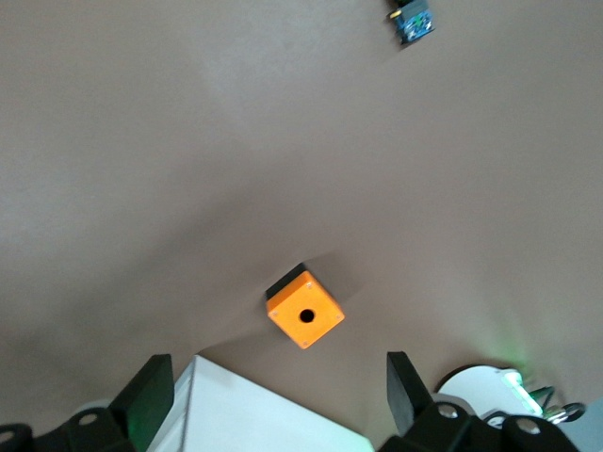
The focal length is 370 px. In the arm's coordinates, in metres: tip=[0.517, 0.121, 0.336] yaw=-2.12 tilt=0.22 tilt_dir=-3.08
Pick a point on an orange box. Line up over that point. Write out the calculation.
Orange box: at (300, 305)
Spot straight below the gripper: (259, 198)
Offset right in the picture ≈ 0.046 m
Offset up in the picture ≈ -0.130 m
Picture right, in the arm's axes = (cos(yaw), sin(yaw)) = (cos(-2.12), sin(-2.12)) = (-0.522, -0.853)
Picture up, in the arm's axes = (-sin(yaw), cos(yaw)) = (0.853, -0.522)
Move = offset right × picture right + offset up × picture up = 0.046 × (-0.522, -0.853) + (-0.130) × (0.853, -0.522) = (-0.135, 0.029) m
New position = tip + move = (0.517, 0.121) + (-0.135, 0.029) = (0.382, 0.150) m
Length of the move = √((-0.135)² + 0.029²) = 0.138 m
Lined up before moving (within 0.02 m)? 0.138 ≥ 0.02, so no
